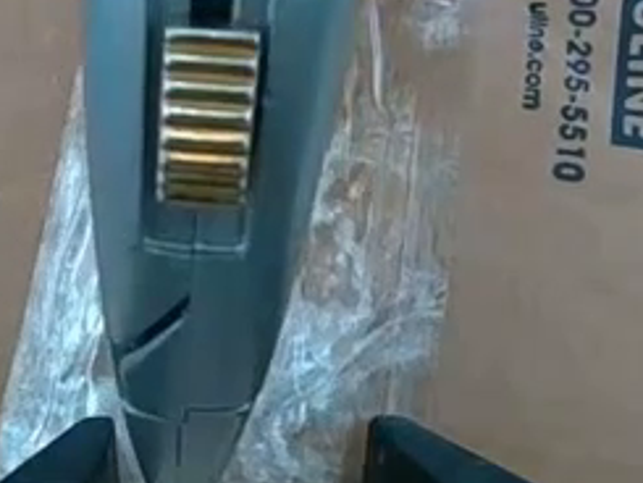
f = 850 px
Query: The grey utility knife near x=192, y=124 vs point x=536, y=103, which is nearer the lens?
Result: The grey utility knife near x=192, y=124 is closer to the camera.
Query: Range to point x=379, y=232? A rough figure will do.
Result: It's roughly 0.13 meters from the lens.
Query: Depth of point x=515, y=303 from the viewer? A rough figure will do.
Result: The depth is 0.13 meters.
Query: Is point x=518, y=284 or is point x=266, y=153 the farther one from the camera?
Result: Point x=518, y=284 is the farther one.
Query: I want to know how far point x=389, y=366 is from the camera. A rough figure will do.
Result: Around 0.12 meters.
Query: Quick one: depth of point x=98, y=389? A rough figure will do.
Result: Somewhere near 0.12 meters.
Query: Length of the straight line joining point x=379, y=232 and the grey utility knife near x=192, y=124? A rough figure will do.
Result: That's roughly 0.05 meters.
